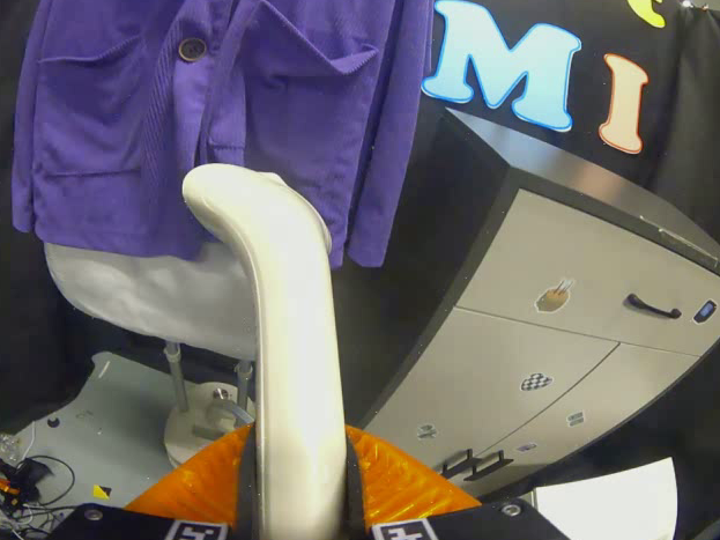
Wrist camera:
Operator: Tell me how far into the scene the white mannequin torso near column 149, row 287 sits, measured from the camera. [cm] Round it.
Robot: 35
Operator: What's the range from the camera to the grey cabinet near column 566, row 320? [cm] Round it.
Robot: 38
Operator: Is the surface at column 254, row 486 at a shallower depth than the white garment steamer near column 288, row 345? Yes or no?
Robot: yes
Operator: From this vantage point, how far off is the surface at column 229, row 35? [cm] Round it.
Robot: 20
Operator: Does the camera see the purple corduroy jacket near column 230, row 56 at a greater distance than the surface at column 458, row 204? Yes or no?
Robot: no
Operator: Could you work out the distance between the purple corduroy jacket near column 230, row 56 and the grey cabinet near column 566, row 320? [cm] Round it.
Robot: 43
Operator: Say how far the white garment steamer near column 288, row 345 is from the surface at column 229, row 35. [cm] Round it.
Robot: 24
